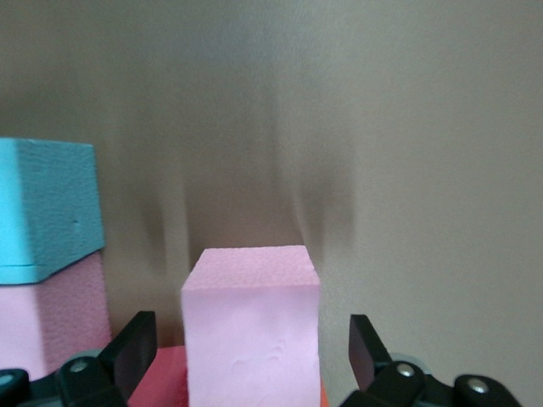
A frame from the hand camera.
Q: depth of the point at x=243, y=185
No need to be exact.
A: ~19 centimetres
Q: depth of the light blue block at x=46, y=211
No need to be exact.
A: ~14 centimetres
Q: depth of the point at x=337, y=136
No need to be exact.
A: ~19 centimetres
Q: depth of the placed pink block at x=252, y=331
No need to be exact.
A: ~13 centimetres
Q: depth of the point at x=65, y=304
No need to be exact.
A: ~16 centimetres
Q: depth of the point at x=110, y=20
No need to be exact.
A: ~17 centimetres
